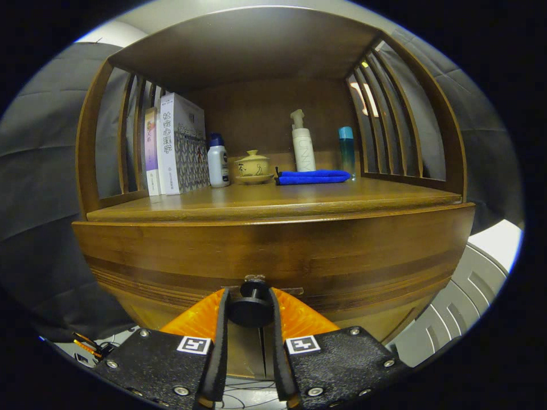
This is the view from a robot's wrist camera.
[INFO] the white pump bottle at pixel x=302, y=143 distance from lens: 40.0 cm
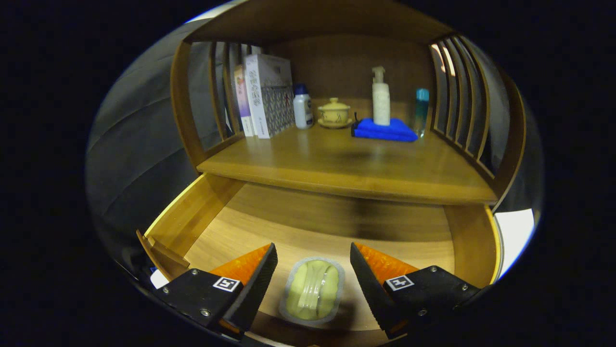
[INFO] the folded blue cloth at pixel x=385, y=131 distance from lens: 28.6 cm
